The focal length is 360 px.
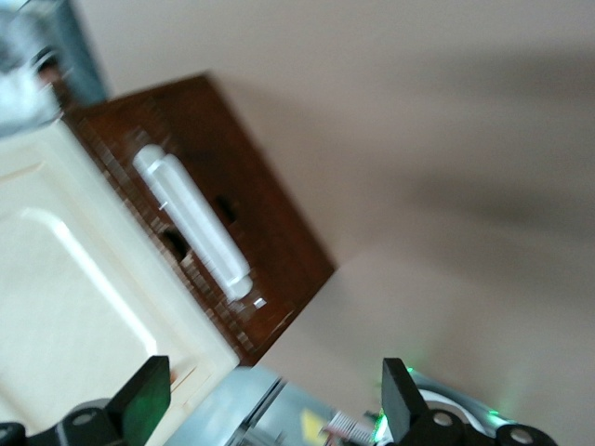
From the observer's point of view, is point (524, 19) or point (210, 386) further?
point (210, 386)

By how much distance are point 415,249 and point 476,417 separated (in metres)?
0.31

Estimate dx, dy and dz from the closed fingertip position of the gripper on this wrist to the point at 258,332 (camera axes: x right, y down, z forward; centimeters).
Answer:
(-4.0, 7.8, 29.0)

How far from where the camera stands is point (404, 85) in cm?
37.4

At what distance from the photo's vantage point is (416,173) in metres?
0.42

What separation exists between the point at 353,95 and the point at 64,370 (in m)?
0.40

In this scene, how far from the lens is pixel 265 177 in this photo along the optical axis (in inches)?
20.61

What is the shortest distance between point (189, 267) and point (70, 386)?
15.6cm

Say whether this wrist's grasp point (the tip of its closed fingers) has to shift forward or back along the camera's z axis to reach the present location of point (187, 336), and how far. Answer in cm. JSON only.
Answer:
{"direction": "forward", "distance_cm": 24.1}

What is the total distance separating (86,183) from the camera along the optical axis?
0.38 m

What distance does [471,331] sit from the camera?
0.50 m

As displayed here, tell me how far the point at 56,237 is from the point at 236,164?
23.2 centimetres

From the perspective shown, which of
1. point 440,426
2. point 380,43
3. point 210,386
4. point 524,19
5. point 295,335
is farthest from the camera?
point 295,335

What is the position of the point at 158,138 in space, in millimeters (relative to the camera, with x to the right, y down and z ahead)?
(-171, -108, 434)

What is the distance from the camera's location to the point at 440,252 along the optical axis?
458mm

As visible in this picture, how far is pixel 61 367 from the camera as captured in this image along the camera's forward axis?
1.074 ft

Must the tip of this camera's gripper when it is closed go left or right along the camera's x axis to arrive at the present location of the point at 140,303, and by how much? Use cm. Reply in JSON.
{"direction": "left", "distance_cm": 15.8}

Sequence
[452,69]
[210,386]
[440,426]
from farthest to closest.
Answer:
1. [210,386]
2. [452,69]
3. [440,426]

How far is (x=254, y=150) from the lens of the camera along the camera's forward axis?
20.68 inches

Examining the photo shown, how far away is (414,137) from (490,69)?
0.10 metres

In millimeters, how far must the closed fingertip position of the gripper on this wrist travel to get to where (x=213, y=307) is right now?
277

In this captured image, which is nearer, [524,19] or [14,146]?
[524,19]

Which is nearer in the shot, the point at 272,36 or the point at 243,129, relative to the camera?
the point at 272,36

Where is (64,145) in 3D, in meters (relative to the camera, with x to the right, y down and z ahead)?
(-0.245, -0.086, 0.373)

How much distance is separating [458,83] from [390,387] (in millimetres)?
312

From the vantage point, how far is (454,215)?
16.51 inches

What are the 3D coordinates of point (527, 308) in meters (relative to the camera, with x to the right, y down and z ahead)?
(0.272, 0.096, 0.429)
